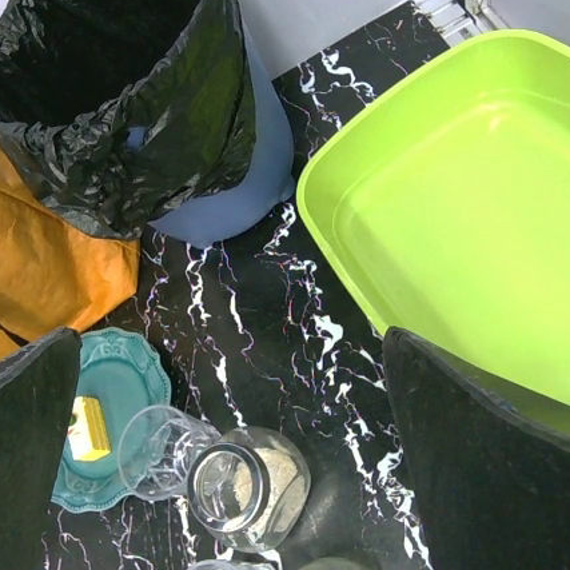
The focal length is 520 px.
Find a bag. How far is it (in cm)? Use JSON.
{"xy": [128, 71], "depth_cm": 59.1}
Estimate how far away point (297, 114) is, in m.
0.661
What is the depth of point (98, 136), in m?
0.370
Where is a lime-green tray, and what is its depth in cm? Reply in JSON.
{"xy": [481, 210], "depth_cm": 51.6}
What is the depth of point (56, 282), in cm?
61.5
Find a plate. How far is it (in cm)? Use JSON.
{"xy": [122, 374], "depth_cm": 61.8}
